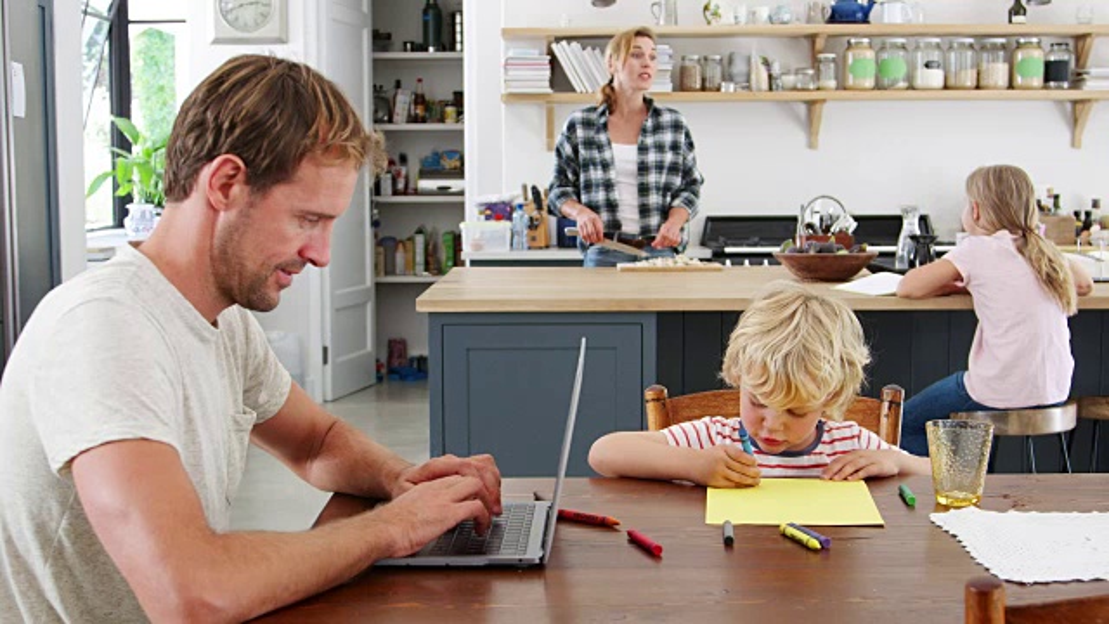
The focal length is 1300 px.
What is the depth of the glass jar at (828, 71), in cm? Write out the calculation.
Edges: (827, 53), (827, 89)
Real size: about 17.6 cm
Apparent size = 89 - 53 = 36 px
Depth = focal length * real size / apparent size = 1300 * 17.6 / 36 = 635.6 cm
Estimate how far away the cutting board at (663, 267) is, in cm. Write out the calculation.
Edges: (617, 266), (722, 266)
Real size: about 35.8 cm
Apparent size = 722 - 617 = 105 px
Depth = focal length * real size / apparent size = 1300 * 35.8 / 105 = 443.2 cm
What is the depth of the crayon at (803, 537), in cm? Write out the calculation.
Edges: (779, 525), (822, 549)
Real size: about 5.9 cm
Apparent size = sqrt((822 - 779)^2 + (549 - 525)^2) = 49 px
Depth = focal length * real size / apparent size = 1300 * 5.9 / 49 = 156.5 cm
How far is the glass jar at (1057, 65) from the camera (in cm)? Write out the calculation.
Edges: (1058, 41), (1058, 88)
Real size: about 22.6 cm
Apparent size = 88 - 41 = 47 px
Depth = focal length * real size / apparent size = 1300 * 22.6 / 47 = 625.1 cm
